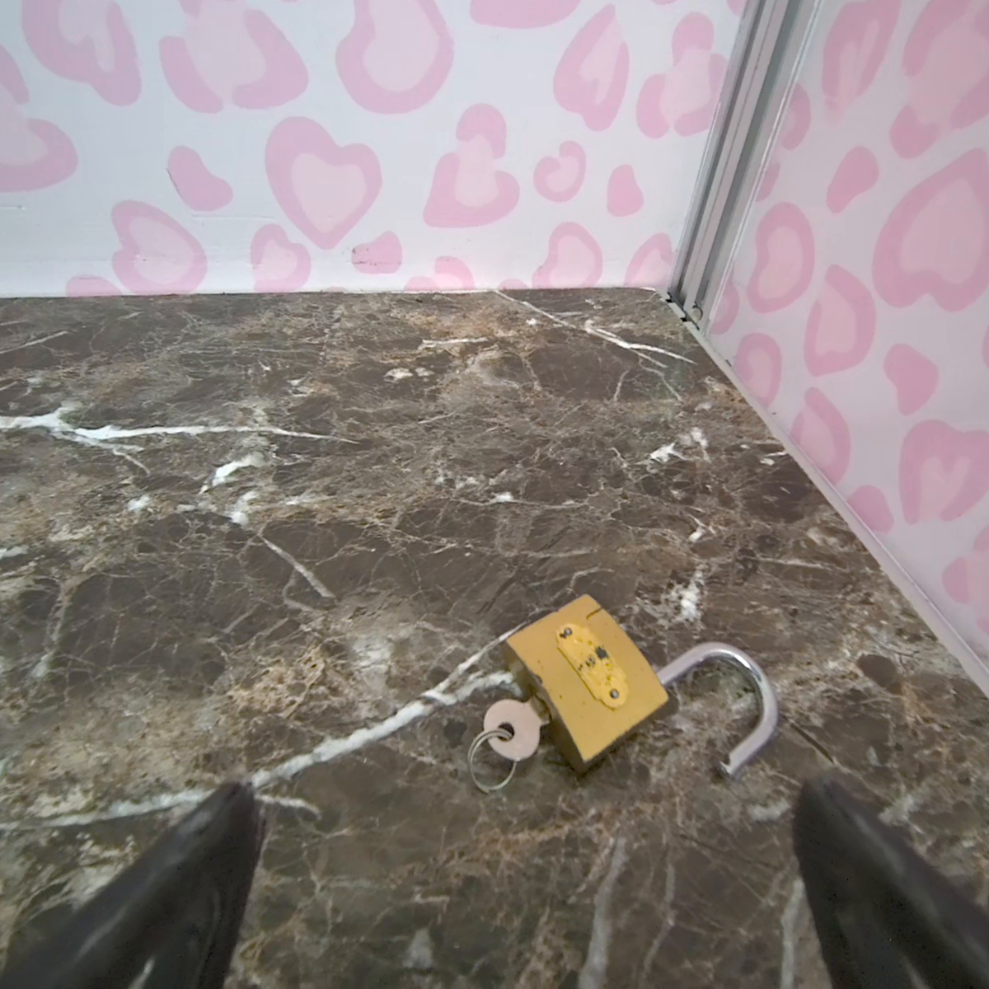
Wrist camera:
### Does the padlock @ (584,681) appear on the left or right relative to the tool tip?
Right.

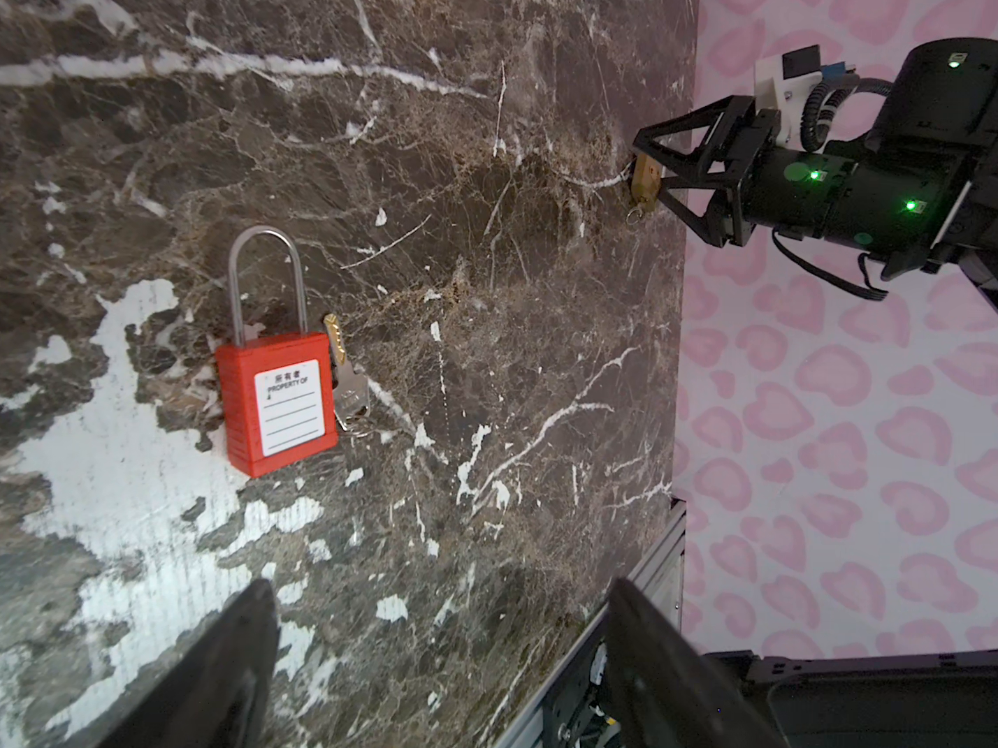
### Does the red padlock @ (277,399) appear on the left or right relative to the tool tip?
Left.

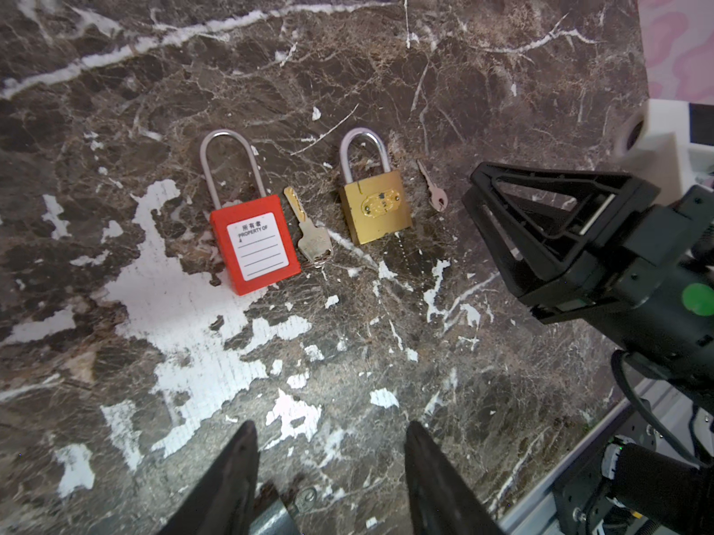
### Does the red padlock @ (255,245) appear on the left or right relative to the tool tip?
Left.

